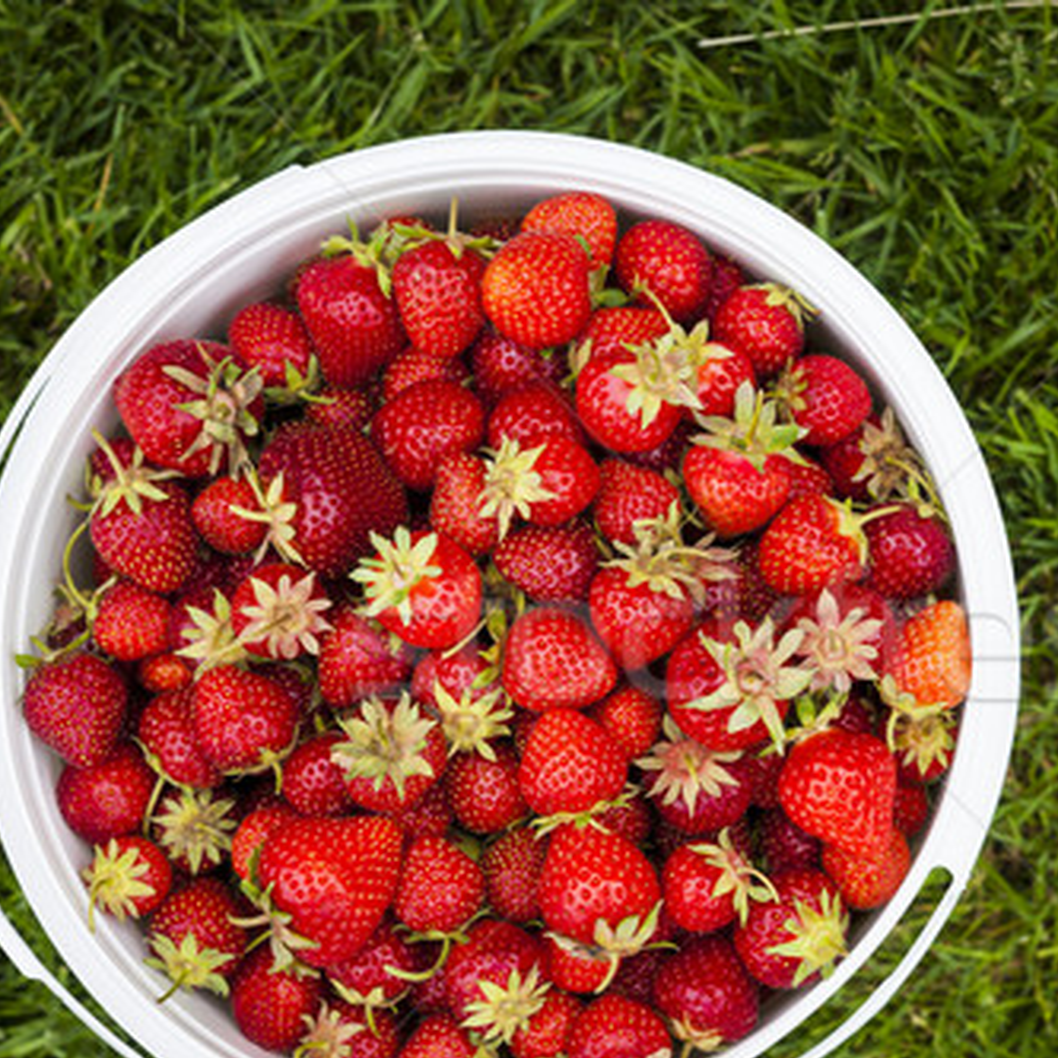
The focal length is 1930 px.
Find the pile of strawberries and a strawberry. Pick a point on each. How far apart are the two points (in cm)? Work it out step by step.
Pile of strawberries: pixel (500, 656), depth ≈ 45.7 cm
Strawberry: pixel (328, 884), depth ≈ 44.6 cm
Gap across the image ≈ 6.5 cm
Depth gap = 45.7 − 44.6 = 1.1 cm
Straight-line distance = √(gap across the image² + depth gap²) = √(6.5² + 1.1²) = 6.6 cm
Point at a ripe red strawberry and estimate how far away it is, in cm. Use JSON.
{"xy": [189, 405], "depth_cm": 45.0}
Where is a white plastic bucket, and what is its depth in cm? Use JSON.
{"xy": [33, 563], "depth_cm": 46.7}
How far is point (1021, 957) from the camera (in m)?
0.584
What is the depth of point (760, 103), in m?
0.579
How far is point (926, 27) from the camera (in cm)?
57.9
